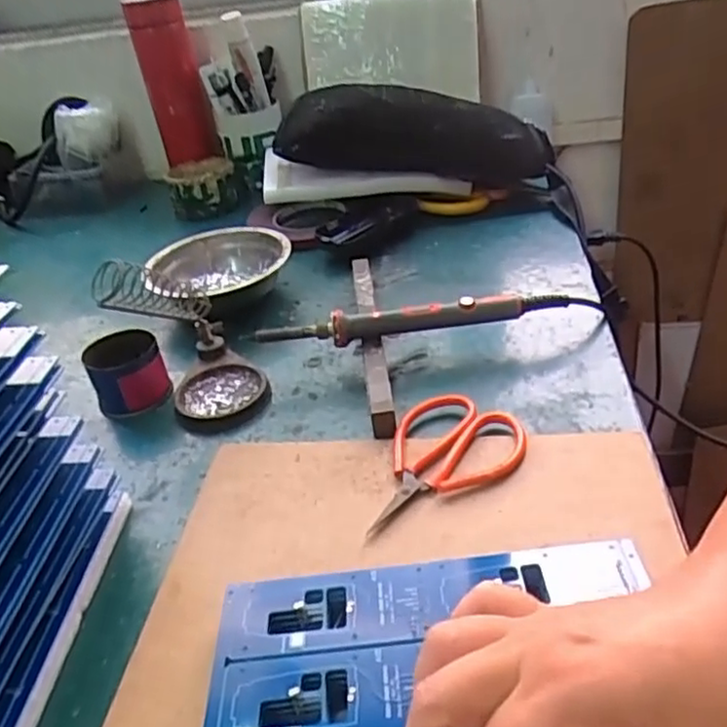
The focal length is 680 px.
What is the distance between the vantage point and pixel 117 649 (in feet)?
1.084

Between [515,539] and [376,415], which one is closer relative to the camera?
[515,539]

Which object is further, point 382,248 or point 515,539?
point 382,248

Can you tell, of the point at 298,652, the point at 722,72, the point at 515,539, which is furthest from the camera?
the point at 722,72

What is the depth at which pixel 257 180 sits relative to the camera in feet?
2.514

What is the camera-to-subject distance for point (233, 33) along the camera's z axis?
27.03 inches

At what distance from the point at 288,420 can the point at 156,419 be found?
0.097 meters

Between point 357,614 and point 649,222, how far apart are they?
691 mm

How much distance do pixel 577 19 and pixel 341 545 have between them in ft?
1.861

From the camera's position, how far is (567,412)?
425mm

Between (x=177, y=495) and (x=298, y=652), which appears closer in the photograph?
(x=298, y=652)

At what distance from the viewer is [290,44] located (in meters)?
0.726

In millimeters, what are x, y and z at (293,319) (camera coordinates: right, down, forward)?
(-58, -37, 564)

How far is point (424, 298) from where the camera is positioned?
0.574 meters

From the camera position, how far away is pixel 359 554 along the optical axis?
35.7cm

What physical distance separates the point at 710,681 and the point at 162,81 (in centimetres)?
76.3

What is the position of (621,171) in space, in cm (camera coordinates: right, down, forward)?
(29.9, -22.3, 77.6)

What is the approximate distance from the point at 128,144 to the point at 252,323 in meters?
0.429

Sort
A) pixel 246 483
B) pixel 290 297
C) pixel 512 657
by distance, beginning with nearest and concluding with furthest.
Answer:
pixel 512 657, pixel 246 483, pixel 290 297

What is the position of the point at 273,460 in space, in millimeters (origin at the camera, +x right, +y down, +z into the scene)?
(-56, 60, 422)

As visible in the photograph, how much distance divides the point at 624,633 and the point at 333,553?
17.8 centimetres

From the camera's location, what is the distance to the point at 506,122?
64.1cm

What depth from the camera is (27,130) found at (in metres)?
0.895
